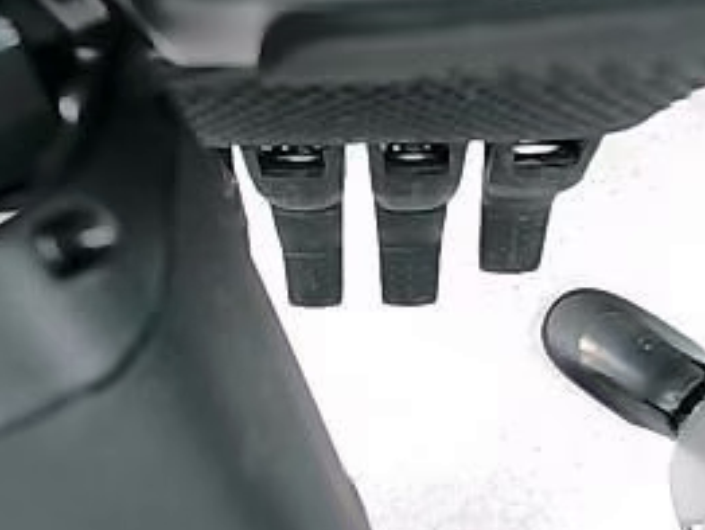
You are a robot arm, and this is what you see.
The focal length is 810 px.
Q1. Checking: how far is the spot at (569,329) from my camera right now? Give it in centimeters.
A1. 54.7 cm.

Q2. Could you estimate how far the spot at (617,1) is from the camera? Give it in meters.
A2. 0.061 m.

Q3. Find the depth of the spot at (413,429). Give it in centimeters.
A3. 56.3 cm.

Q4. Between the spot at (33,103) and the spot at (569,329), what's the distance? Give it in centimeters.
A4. 51.9 cm.

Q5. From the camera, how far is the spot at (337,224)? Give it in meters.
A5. 0.156 m.

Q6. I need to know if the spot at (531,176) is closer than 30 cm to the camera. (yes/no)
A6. Yes.

